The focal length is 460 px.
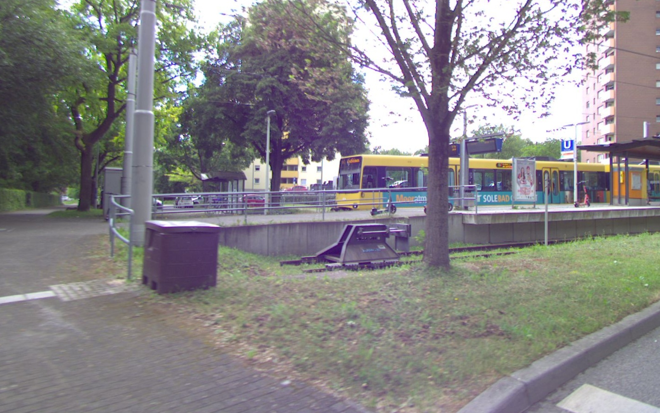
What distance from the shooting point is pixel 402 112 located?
749 centimetres

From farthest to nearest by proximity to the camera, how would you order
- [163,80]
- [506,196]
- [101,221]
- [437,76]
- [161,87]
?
[161,87]
[163,80]
[506,196]
[101,221]
[437,76]

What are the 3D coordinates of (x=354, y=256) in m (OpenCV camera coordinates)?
(0.58, 1.12, 10.94)

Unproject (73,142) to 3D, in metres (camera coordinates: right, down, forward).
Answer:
(-14.50, -3.47, 25.45)

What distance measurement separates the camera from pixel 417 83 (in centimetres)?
579

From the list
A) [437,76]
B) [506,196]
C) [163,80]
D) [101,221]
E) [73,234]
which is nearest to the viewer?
[437,76]

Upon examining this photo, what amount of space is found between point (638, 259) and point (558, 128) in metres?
24.0

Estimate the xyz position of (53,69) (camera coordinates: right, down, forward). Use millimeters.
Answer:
(-10535, -5009, 17040)

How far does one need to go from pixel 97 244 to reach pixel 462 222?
11.5 metres

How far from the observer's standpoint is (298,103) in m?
27.5

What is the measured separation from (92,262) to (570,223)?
57.2 ft

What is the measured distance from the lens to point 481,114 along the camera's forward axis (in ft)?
25.6

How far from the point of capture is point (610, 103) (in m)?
78.2

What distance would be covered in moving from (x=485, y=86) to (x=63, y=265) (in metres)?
7.04

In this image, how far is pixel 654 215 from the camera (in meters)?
21.0

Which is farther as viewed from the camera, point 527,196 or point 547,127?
point 547,127

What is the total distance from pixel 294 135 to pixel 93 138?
486 inches

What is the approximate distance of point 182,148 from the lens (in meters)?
57.2

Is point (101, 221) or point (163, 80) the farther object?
point (163, 80)

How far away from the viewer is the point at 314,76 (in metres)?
7.47

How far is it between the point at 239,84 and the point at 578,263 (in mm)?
23133

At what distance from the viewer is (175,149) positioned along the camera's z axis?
65.9 metres
